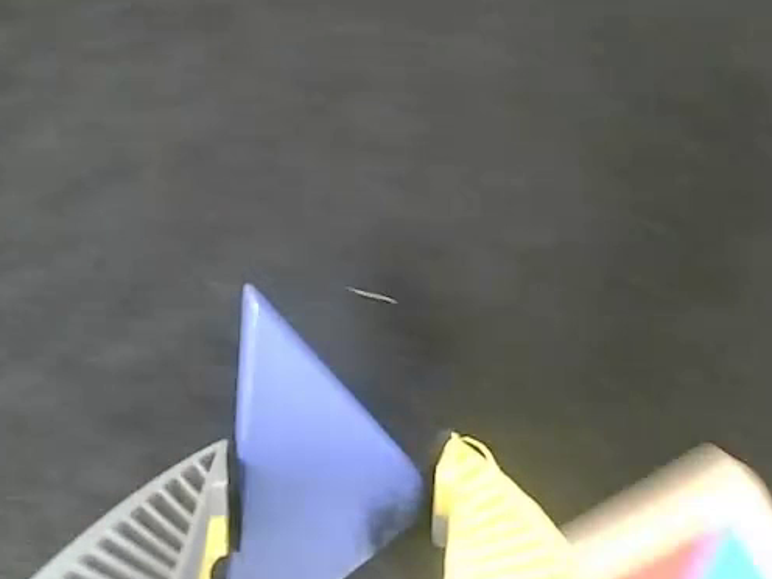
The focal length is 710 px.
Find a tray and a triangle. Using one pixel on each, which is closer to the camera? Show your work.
Tray: at (648, 514), depth ≈ 18.7 cm
Triangle: at (305, 461), depth ≈ 13.2 cm
Depths: 13.2 < 18.7
Closer: triangle
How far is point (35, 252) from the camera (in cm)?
15.4
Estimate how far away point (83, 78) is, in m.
0.140
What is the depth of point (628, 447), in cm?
17.8
